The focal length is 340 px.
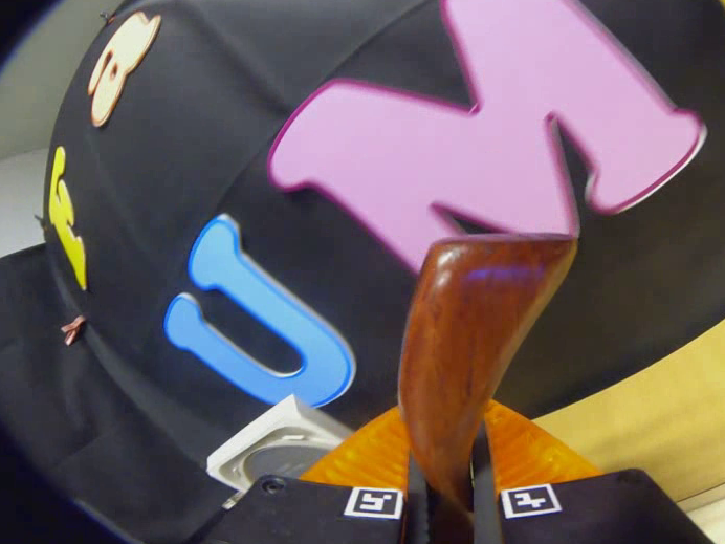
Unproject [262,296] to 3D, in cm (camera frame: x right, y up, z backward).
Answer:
(-12.7, -3.4, -41.1)

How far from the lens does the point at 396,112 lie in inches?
10.17

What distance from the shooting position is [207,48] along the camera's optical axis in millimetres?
283

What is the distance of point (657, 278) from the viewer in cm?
28.5

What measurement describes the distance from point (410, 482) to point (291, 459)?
0.34 m

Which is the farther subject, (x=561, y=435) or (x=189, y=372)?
(x=189, y=372)

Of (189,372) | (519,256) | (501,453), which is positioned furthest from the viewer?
(189,372)

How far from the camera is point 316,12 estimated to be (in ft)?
0.76

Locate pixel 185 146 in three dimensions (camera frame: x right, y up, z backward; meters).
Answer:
(-0.226, 0.165, -0.347)

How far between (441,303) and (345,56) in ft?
0.94

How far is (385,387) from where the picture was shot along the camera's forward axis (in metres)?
0.45

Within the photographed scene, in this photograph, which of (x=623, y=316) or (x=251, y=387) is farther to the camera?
(x=251, y=387)

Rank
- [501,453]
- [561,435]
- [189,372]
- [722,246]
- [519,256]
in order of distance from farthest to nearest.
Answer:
1. [189,372]
2. [561,435]
3. [722,246]
4. [501,453]
5. [519,256]

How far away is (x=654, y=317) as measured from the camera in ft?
1.03

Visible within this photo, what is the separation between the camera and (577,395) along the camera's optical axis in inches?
17.22

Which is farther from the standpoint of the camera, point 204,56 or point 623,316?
point 623,316

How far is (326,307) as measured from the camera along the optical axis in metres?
0.39

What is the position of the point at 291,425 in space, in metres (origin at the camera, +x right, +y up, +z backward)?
(-0.084, -0.183, -0.325)

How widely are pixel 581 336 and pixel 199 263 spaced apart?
50.9 cm

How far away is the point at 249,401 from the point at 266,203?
398 mm

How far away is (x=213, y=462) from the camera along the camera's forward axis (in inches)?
13.91

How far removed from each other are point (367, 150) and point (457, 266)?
24.5cm

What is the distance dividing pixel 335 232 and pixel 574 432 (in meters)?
0.53
